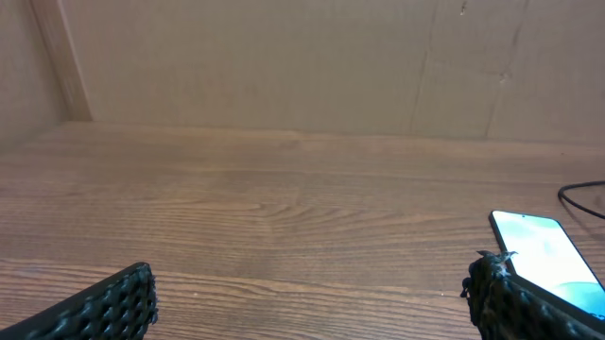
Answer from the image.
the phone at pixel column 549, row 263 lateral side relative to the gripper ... Right
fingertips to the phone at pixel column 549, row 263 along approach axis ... 168 mm
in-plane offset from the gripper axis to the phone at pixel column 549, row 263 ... 253 mm right, 151 mm down
